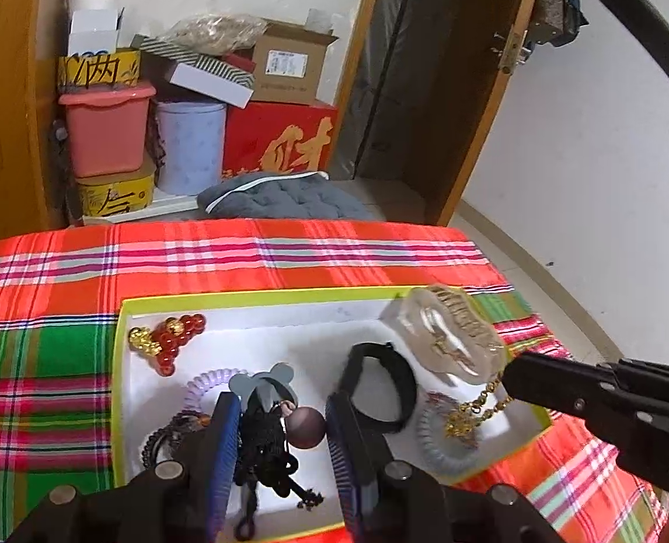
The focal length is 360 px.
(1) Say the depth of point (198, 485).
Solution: The depth is 6.8 centimeters.
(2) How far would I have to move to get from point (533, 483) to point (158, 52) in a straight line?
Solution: I get 98.4 centimeters.
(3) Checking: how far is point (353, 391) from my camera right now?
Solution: That's 21.6 centimeters.
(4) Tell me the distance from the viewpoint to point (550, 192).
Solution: I'd estimate 157.5 centimeters.
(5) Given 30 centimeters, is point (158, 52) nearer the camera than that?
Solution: No.
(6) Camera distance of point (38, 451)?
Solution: About 12.8 centimeters from the camera.
